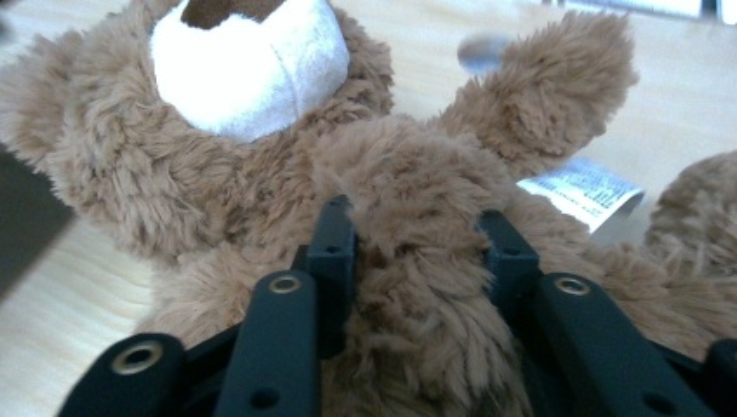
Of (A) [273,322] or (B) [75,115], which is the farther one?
(B) [75,115]

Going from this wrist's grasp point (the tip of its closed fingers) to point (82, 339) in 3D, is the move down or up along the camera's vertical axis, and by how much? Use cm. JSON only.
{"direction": "down", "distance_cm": 6.7}

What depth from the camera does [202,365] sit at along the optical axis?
2.49 inches

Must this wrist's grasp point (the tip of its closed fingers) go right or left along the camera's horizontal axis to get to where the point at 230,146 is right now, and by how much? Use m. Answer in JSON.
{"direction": "left", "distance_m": 0.062}

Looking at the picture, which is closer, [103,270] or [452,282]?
[452,282]

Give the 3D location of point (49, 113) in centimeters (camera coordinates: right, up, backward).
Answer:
(-13.1, 3.9, -15.5)

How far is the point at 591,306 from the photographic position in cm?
6.5

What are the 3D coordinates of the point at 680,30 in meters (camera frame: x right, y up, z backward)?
(0.241, 0.137, -0.289)

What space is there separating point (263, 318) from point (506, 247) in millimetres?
51

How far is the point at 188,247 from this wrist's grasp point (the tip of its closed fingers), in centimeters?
8.7

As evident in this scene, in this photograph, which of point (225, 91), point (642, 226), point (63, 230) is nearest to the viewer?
point (225, 91)

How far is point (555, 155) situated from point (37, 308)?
0.294 m

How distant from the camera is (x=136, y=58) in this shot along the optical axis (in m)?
0.155

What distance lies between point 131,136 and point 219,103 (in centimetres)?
3.7

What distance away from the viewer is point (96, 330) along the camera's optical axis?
212mm

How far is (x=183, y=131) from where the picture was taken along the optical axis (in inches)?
5.70

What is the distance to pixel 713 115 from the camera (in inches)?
9.53

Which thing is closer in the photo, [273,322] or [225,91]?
[273,322]

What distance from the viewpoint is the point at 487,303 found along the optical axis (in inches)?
3.06

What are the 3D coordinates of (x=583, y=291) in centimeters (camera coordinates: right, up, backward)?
(4.0, -1.5, -7.0)

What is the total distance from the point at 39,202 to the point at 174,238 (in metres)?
0.204

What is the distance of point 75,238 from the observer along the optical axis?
24.8 cm

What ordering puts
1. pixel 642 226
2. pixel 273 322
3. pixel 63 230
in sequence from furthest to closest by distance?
1. pixel 63 230
2. pixel 642 226
3. pixel 273 322

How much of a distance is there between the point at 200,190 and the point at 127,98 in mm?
48

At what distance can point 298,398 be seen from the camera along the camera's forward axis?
4.7cm

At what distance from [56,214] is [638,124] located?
399 mm

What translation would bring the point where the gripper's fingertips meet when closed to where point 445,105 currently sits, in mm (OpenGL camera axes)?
(47, 81, -159)
